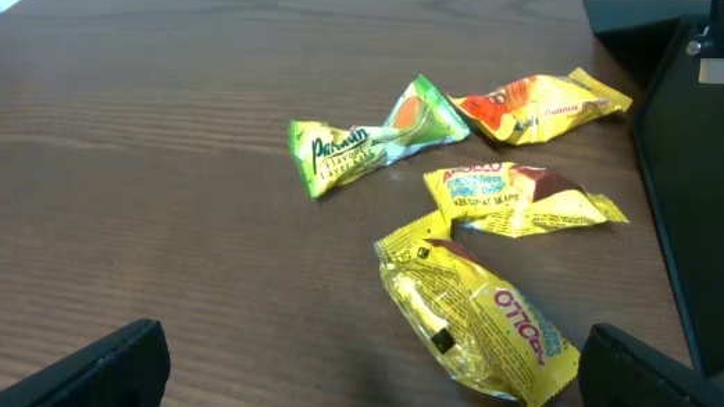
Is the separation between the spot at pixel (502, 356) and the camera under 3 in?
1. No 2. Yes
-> 1
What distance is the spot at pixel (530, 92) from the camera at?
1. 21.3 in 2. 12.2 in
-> 2
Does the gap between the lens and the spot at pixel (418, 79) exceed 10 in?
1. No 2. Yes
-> 2
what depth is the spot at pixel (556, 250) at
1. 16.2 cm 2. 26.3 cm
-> 2
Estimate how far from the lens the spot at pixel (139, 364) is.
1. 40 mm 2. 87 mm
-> 2
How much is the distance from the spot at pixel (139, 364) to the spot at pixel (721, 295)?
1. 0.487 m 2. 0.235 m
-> 2
